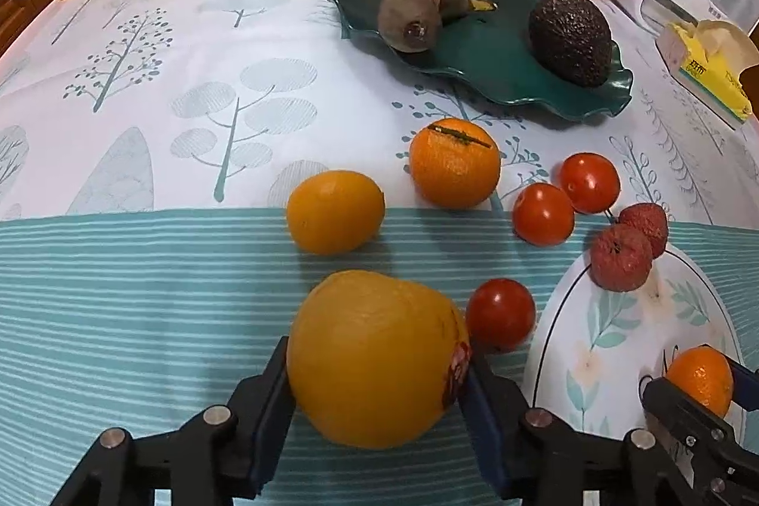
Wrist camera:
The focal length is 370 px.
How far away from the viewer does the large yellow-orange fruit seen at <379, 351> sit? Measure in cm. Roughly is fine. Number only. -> 9
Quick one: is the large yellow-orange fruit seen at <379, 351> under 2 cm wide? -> no
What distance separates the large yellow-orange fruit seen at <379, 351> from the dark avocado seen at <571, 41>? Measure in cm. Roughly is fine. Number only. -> 23
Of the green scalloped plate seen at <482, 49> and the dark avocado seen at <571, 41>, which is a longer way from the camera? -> green scalloped plate
